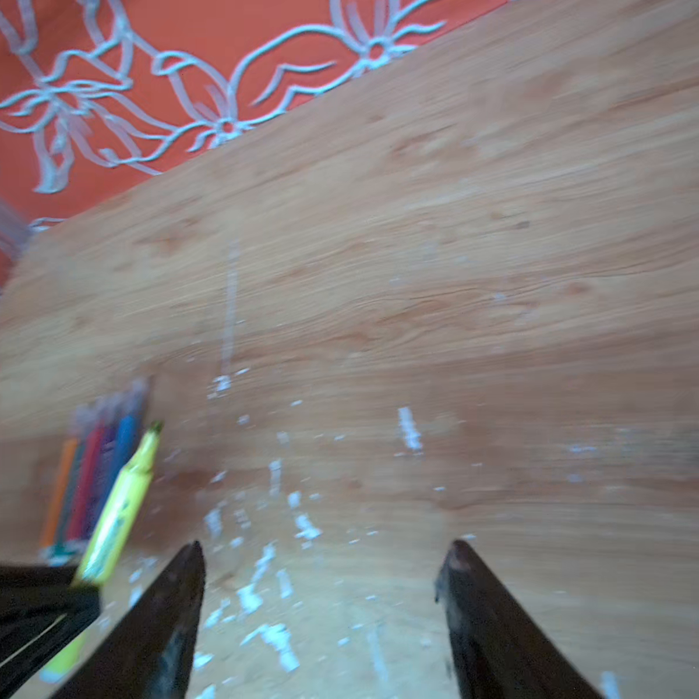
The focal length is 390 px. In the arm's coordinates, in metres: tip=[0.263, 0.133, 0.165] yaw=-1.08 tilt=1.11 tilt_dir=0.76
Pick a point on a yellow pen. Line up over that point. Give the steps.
Yellow pen: pixel (129, 489)
Spot straight below the gripper: (459, 586)
Gap right in the image ≈ -0.134 m
Gap up in the image ≈ 0.041 m
Image right, in the arm's axes = (cos(yaw), sin(yaw)) = (cos(-1.08), sin(-1.08)) = (0.471, -0.882)
Image up, in the arm's axes = (-sin(yaw), cos(yaw)) = (0.882, 0.471)
Move = gap right * image right + gap up * image up = -0.134 * (0.471, -0.882) + 0.041 * (0.882, 0.471) = (-0.027, 0.137) m
Goal = tip + move = (0.263, 0.133) + (-0.027, 0.137) = (0.236, 0.270) m
Distance to move = sqrt((-0.027)^2 + 0.137^2) = 0.140 m
Lined up before moving (within 0.02 m)? 0.140 >= 0.02, so no
